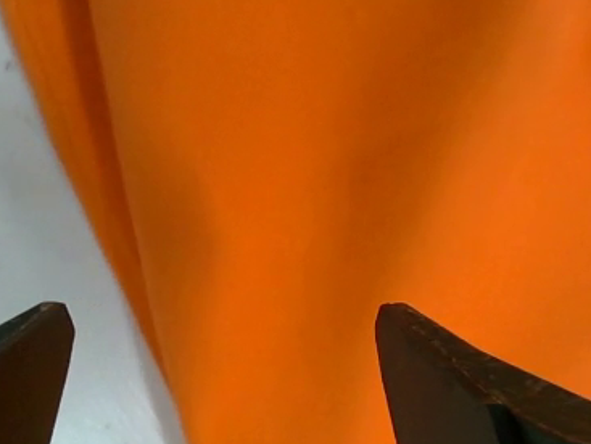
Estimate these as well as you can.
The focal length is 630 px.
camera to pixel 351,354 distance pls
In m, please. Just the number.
0.241
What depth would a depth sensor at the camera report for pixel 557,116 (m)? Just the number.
0.262
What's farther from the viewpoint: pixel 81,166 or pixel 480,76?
pixel 480,76
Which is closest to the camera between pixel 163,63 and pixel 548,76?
pixel 163,63
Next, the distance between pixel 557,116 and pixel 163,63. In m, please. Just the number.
0.158
